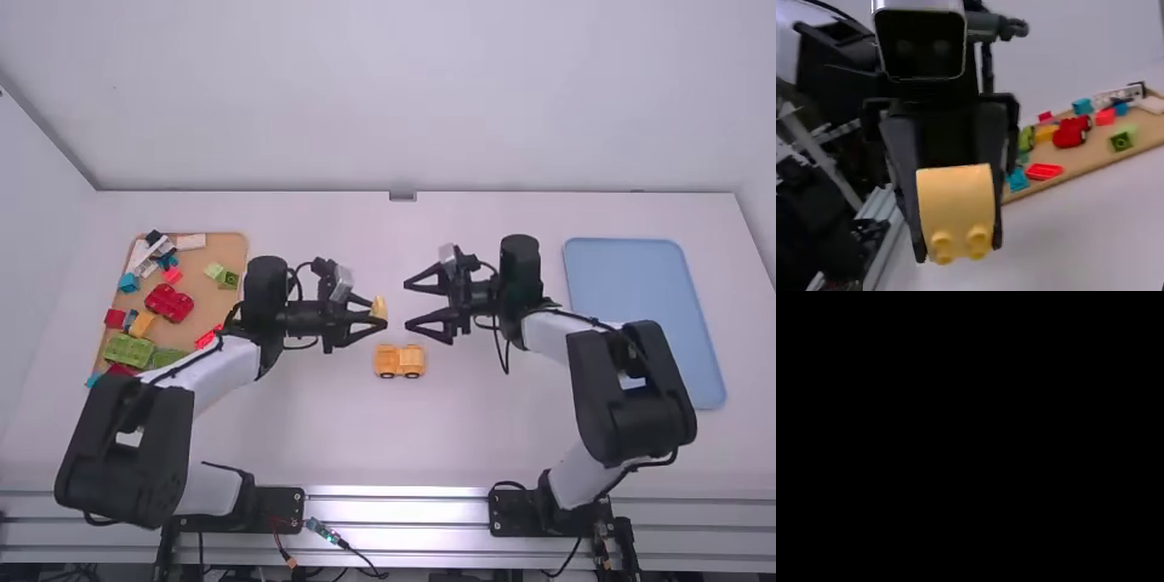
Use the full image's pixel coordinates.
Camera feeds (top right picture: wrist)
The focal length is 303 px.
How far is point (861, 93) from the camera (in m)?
0.239
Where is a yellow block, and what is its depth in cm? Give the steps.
Pixel: (955, 199)
Edges: (952, 167), (962, 256)
Span in the image = √((962 - 952)² + (256 - 167)²) = 90 px
True span ≈ 3.9 cm
Depth = focal length · true span / span in the image = 303 · 3.9 / 90 = 13.1 cm
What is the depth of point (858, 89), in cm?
23.8
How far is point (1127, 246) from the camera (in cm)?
33.6
